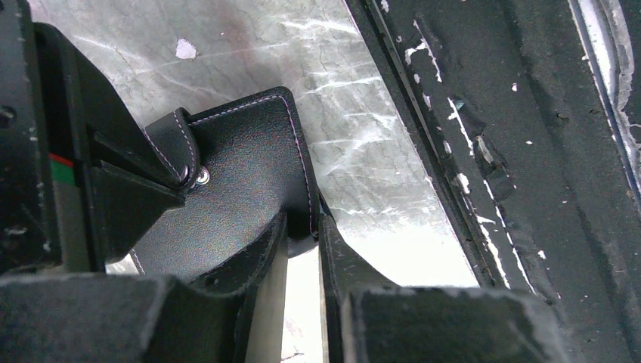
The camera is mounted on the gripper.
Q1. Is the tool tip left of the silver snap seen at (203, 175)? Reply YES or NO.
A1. NO

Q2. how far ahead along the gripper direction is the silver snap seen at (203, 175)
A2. 0.016 metres

